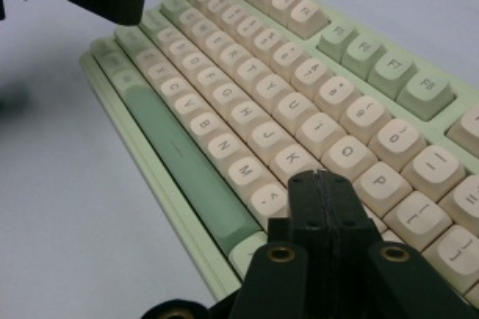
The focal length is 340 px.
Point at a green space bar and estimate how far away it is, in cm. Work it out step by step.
Pixel: (224, 216)
Opposite edges: (172, 176), (203, 154)
Span in pixels = √((203 − 172)² + (176 − 154)²) = 38 px
Real span ≈ 1.7 cm
Distance from the camera = focal length × real span ÷ span in pixels = 340 × 1.7 ÷ 38 = 15.2 cm
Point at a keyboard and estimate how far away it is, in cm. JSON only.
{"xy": [255, 91], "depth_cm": 17.5}
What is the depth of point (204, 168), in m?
0.155
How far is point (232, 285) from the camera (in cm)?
12.8
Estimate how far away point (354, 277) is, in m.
0.074
